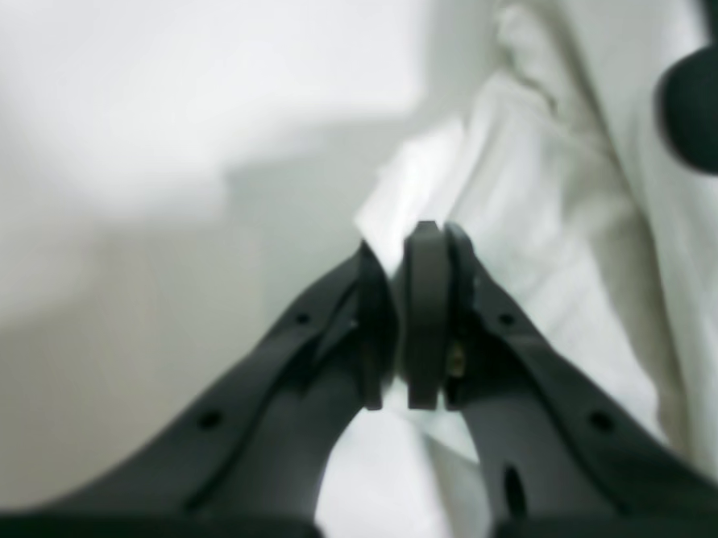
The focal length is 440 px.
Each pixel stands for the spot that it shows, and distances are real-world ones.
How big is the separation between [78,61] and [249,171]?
48 millimetres

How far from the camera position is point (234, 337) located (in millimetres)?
119

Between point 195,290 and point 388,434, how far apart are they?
6.5 centimetres

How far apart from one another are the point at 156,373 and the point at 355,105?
0.300 feet

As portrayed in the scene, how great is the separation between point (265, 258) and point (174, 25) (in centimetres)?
6.7

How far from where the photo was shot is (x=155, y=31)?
0.12 meters

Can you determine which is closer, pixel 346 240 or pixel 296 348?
pixel 296 348

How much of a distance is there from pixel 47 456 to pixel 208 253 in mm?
59

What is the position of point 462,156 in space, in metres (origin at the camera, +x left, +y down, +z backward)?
(-0.032, -0.034, -0.131)

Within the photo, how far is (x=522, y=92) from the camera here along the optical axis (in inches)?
5.36

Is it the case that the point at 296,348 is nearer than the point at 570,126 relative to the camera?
Yes

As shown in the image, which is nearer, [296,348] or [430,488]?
[296,348]

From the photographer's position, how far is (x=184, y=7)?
12.6 centimetres

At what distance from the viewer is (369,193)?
12.9 cm

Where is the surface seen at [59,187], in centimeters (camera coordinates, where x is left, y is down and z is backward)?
(7.2, -2.0, -11.6)

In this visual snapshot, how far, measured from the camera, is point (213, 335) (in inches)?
4.67

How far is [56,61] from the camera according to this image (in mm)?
119

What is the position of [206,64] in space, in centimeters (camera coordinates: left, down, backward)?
(4.1, -5.6, -12.6)

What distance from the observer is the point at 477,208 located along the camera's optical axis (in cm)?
12.9

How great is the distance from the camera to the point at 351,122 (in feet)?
0.43

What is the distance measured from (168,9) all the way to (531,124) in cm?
10.9
